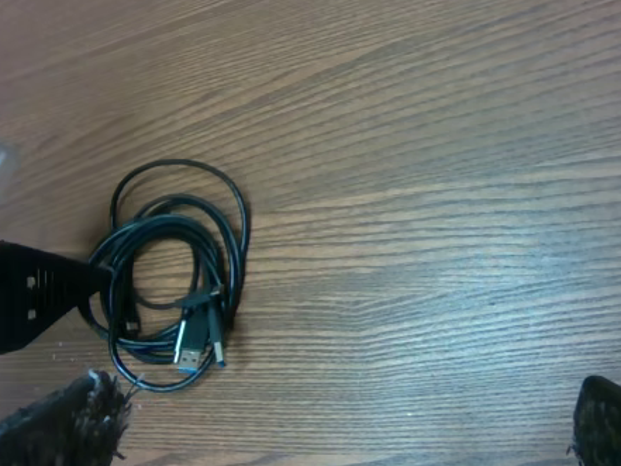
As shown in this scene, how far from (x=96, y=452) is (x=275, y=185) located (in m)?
0.27

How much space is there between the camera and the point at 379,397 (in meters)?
0.27

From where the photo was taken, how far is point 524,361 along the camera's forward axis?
0.24 m

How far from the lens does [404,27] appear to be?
1.115 feet

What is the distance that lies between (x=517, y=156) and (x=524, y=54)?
0.08 m

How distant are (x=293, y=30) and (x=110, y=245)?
0.23 m

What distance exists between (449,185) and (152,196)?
24.4cm

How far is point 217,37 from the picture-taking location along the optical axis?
1.379 ft

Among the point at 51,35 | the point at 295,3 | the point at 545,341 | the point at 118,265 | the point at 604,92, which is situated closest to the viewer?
the point at 545,341

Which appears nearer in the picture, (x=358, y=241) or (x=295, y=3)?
(x=358, y=241)

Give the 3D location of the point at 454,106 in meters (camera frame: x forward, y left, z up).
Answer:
(0.304, -0.099, 0.087)

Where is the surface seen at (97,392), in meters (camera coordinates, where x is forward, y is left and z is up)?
(0.090, 0.039, -0.030)

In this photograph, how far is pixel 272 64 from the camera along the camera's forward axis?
38.3 cm

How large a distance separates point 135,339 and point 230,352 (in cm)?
7.7

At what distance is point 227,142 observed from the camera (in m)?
0.38

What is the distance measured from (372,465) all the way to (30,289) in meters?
0.23

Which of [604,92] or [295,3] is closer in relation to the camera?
[604,92]

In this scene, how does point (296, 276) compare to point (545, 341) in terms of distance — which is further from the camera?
point (296, 276)

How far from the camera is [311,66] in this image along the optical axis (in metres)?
0.36

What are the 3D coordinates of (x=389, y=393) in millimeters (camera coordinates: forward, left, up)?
(267, -47, -95)

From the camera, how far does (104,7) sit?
50.6 cm

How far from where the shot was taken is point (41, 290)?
0.30m

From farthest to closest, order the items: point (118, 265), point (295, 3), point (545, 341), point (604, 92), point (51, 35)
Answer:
point (51, 35), point (295, 3), point (118, 265), point (604, 92), point (545, 341)
